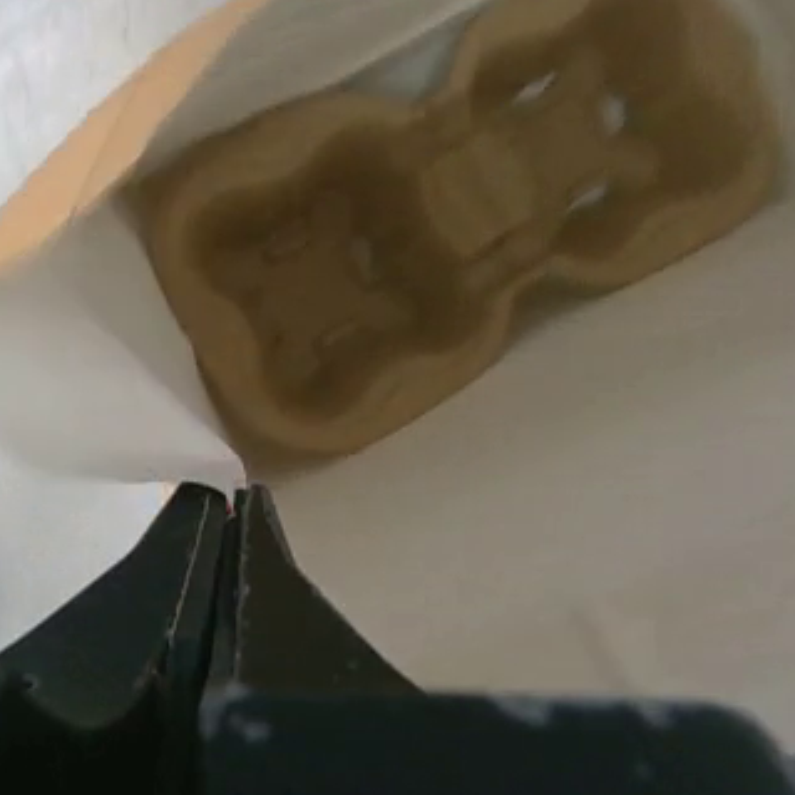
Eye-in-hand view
Suppose the brown pulp cup carrier at (x=351, y=244) is pushed on its left side, camera view. Does it slide toward the cardboard carrier at (x=595, y=237)?
yes
If the cardboard carrier at (x=595, y=237) and the brown pulp cup carrier at (x=351, y=244) were swept leftward together in the camera's view, which of the cardboard carrier at (x=595, y=237) or the brown pulp cup carrier at (x=351, y=244) would be at the back, liable to be bumped from behind?
the cardboard carrier
